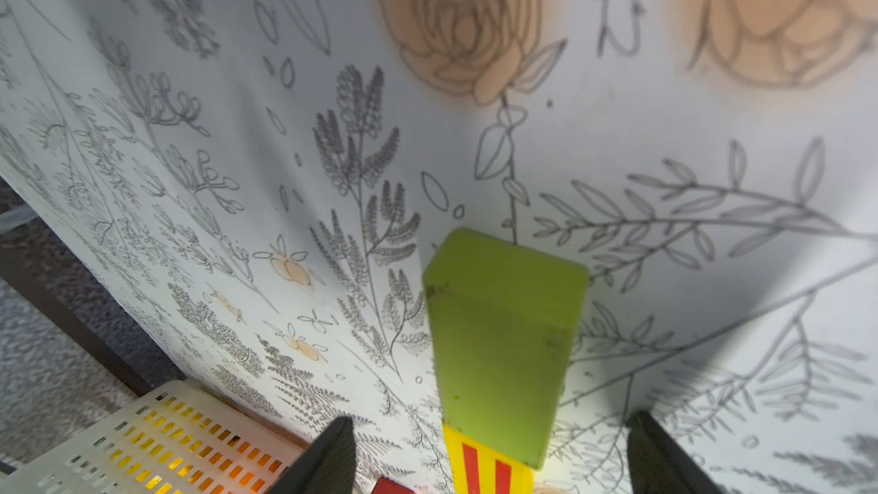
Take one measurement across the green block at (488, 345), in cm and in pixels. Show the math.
Actual size: about 2.9 cm
Edge pixels: (432, 331), (567, 366)
Apparent size = sqrt((567 - 432)^2 + (366 - 331)^2) = 139 px
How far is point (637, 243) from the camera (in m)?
0.07
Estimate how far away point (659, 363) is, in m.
0.08
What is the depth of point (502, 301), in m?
0.07
